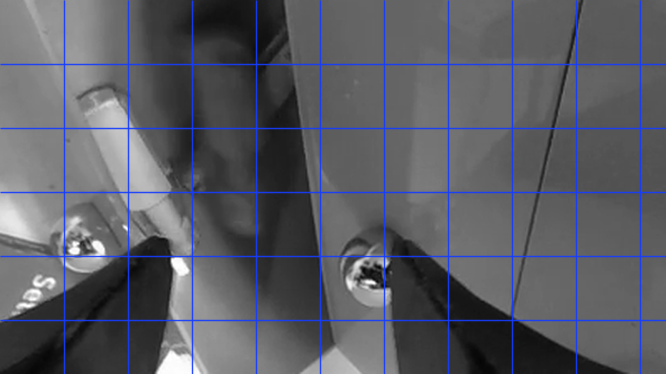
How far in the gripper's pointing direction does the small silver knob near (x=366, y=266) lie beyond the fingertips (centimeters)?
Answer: About 1.6 centimeters, forward only.
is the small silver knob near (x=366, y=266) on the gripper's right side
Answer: Yes.
